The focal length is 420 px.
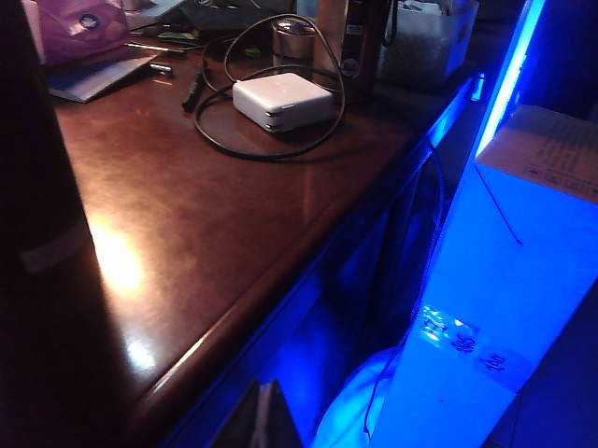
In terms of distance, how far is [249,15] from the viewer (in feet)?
2.123

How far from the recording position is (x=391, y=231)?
2.900 feet

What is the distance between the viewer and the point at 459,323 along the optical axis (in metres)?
0.404

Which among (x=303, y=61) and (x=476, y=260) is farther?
(x=303, y=61)

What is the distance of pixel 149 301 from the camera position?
23.7 cm

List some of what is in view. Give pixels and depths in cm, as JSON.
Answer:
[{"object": "thermos", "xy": [37, 234], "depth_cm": 21.6}, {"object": "blue-lit box", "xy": [523, 281], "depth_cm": 34.9}, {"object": "white power adapter", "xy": [282, 102], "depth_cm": 40.7}]

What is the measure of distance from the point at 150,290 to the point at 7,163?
96 millimetres

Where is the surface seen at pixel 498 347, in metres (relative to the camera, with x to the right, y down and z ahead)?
(0.178, 0.115, 0.392)

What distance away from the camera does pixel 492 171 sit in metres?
0.325

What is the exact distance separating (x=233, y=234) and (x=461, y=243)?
19.9cm

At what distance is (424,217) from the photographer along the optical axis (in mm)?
1036

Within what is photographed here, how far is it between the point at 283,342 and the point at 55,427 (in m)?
0.133

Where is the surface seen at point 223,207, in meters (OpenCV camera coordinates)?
(-0.059, -0.011, 0.312)

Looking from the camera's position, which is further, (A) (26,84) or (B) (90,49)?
(B) (90,49)

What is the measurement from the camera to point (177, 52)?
1.886ft

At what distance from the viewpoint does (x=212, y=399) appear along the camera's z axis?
0.214 metres

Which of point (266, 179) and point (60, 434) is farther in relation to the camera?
point (266, 179)

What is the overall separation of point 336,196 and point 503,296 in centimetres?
17.0
